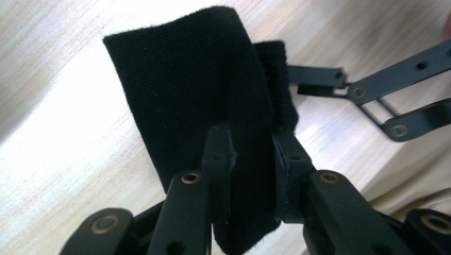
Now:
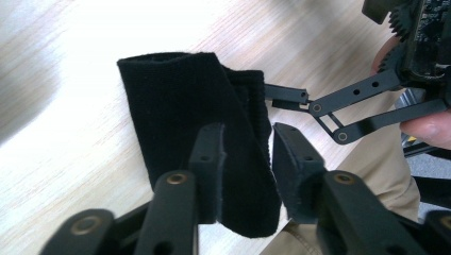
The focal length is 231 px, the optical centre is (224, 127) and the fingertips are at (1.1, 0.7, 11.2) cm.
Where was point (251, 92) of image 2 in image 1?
[269, 71]
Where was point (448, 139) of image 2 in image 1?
out of view
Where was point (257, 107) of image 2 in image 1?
[279, 90]
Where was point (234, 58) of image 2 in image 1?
[249, 32]
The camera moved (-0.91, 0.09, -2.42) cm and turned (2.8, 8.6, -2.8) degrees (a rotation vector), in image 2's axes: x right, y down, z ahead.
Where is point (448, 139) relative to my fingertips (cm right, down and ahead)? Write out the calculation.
Same point in image 1: out of view, so can't triangulate
Depth ≈ 13.0 cm
Right of the camera = (x − centre x) × depth / focal length = (448 − 224) × 13.0 / 231 = 12.6 cm
Down from the camera = (y − centre y) × depth / focal length = (139 − 127) × 13.0 / 231 = 0.7 cm
Offset = (right, down, depth) − fingertips = (12.6, 0.7, 13.0) − (1.1, 0.7, 11.2) = (11.5, 0.0, 1.8) cm
Is that point where the fingertips would close? no
